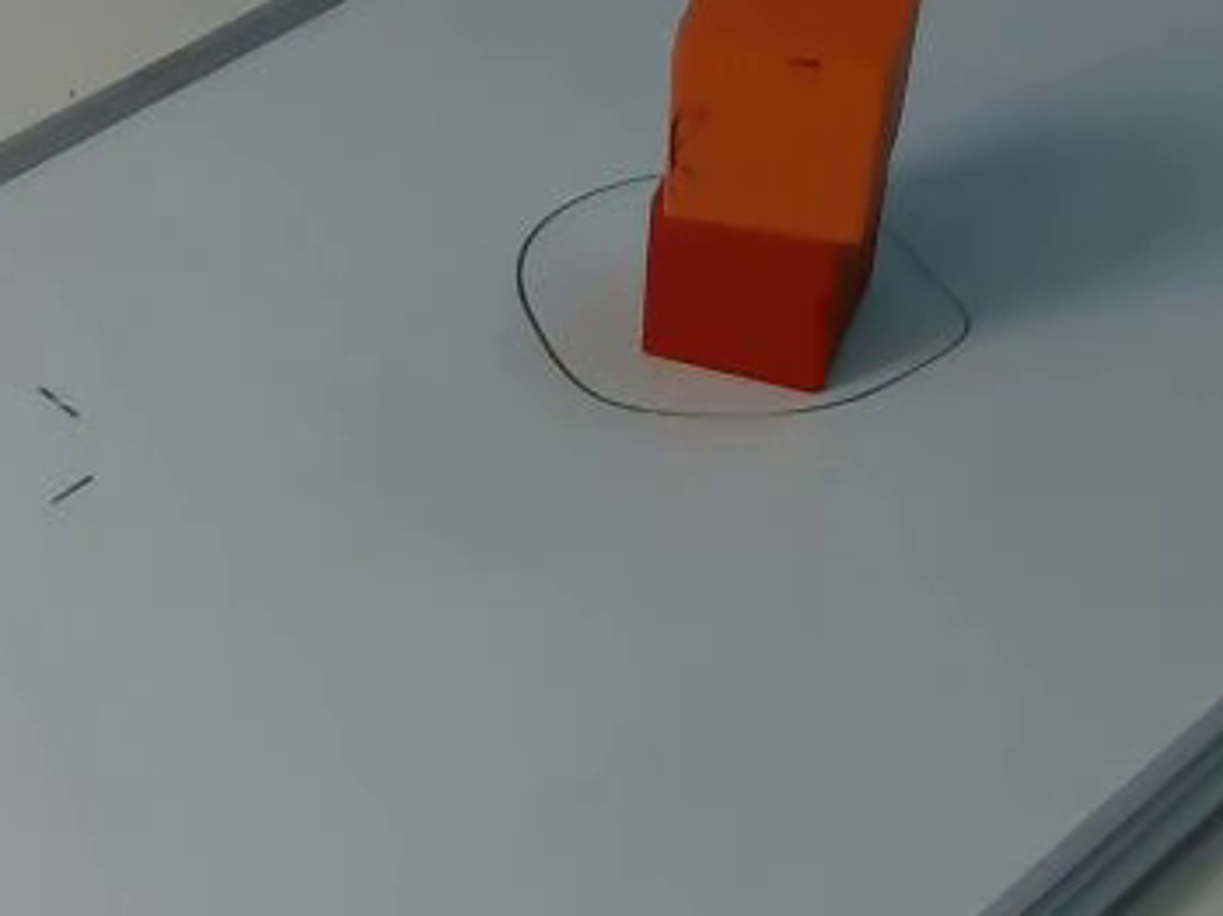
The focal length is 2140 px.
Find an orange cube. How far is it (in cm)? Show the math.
Position in the image: (794, 47)
Edge pixels: (670, 134), (886, 174)
Span in pixels = sqrt((886 - 670)^2 + (174 - 134)^2) = 220 px
True span: about 5.2 cm
Depth = focal length * true span / span in pixels = 2140 * 5.2 / 220 = 50.6 cm
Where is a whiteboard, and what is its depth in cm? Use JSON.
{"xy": [78, 693], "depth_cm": 51.2}
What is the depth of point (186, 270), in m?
0.615
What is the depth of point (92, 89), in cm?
68.9
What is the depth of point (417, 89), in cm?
66.8
